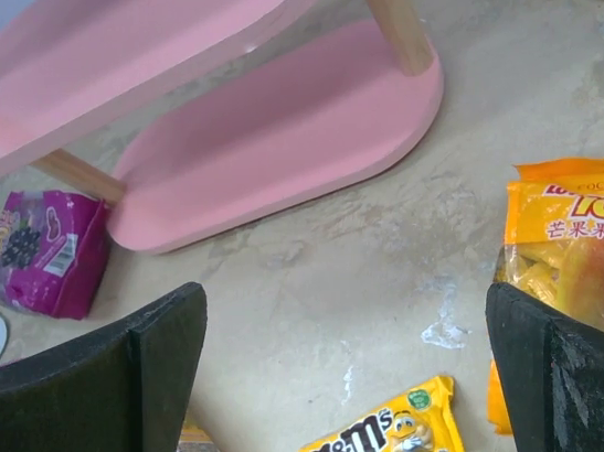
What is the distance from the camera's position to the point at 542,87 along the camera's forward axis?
376 mm

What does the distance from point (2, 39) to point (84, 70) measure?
161mm

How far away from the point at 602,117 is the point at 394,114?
0.161 meters

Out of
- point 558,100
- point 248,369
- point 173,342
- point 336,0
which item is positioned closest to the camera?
point 173,342

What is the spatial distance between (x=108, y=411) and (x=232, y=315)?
357 mm

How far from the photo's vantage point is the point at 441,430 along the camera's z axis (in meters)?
0.292

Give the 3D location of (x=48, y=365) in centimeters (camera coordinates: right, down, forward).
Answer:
(-4.4, 2.5, 8.8)

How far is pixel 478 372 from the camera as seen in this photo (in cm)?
31.4

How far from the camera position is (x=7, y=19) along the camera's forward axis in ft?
2.073

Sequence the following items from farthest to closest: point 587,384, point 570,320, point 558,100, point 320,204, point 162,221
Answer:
point 162,221
point 320,204
point 558,100
point 570,320
point 587,384

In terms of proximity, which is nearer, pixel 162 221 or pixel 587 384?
pixel 587 384

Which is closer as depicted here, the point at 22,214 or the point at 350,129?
the point at 350,129

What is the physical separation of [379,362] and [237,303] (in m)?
0.152

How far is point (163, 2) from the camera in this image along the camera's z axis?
1.094 ft

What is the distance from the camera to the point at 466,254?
35.4 cm

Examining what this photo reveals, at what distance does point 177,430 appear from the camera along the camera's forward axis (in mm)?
128

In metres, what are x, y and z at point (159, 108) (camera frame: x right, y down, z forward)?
(-0.181, -0.151, 0.645)

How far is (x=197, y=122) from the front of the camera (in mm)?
548

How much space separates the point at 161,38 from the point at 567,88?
0.302 meters

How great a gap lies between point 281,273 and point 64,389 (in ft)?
1.172

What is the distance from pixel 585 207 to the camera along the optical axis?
0.248 m

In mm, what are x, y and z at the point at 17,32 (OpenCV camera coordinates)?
(-244, -167, 443)

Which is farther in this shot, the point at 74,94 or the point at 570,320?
the point at 74,94
